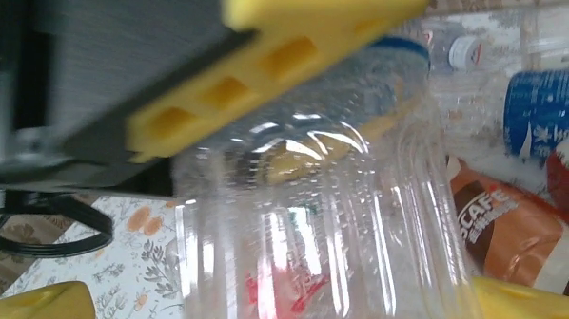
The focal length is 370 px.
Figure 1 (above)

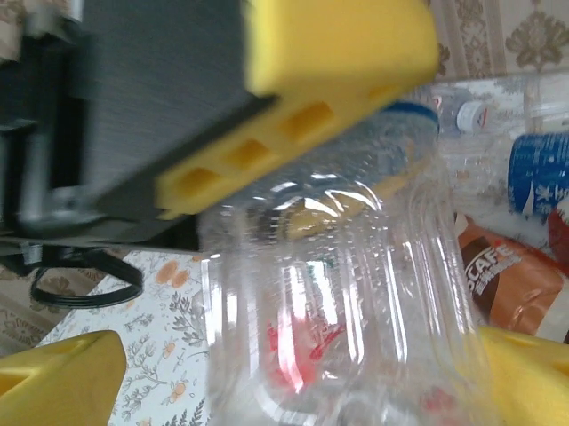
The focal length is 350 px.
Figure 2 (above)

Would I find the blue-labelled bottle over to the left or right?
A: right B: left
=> A
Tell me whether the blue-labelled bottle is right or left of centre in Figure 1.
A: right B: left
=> A
